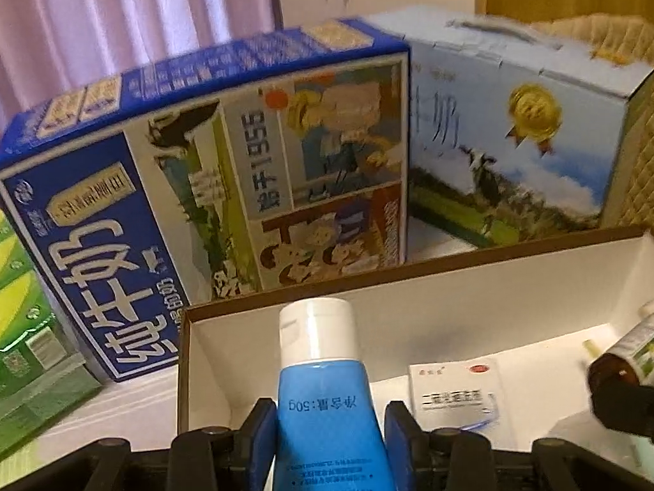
**The white cap @ (318, 328): how wide? I need it in inches. Format: JSON**
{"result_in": 1}

**Looking at this photo, what's the depth of the white cap @ (318, 328)? I need it in inches. Format: JSON**
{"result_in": 6}

